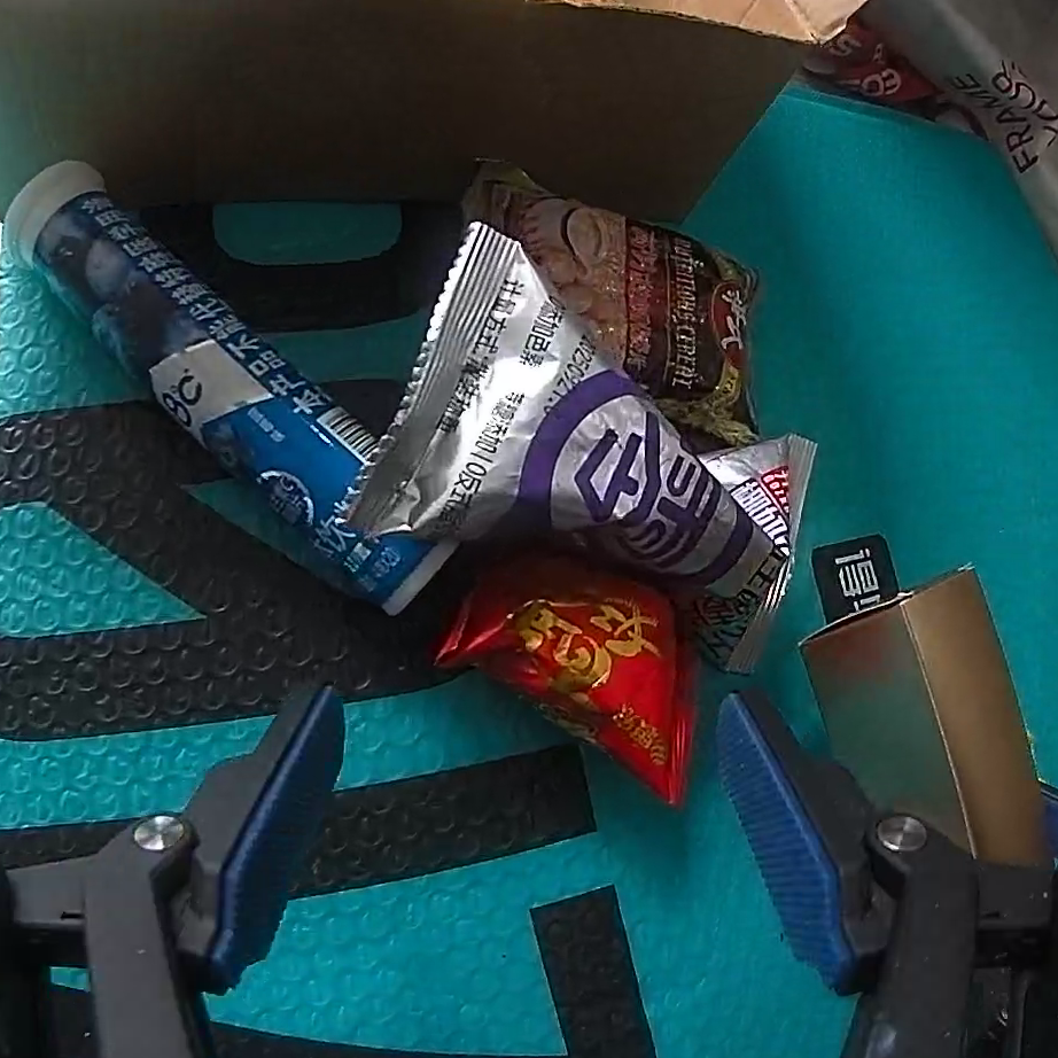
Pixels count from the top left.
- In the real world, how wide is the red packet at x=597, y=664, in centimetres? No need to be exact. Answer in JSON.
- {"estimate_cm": 4}
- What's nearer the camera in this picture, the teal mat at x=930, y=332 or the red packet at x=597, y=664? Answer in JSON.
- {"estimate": "red packet"}
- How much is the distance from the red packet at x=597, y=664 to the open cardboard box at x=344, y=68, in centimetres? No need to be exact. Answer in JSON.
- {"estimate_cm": 15}
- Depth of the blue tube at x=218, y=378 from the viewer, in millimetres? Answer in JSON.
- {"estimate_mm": 139}
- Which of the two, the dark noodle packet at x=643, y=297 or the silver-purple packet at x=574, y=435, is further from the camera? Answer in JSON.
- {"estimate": "dark noodle packet"}
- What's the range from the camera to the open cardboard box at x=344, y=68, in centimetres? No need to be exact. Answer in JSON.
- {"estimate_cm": 14}
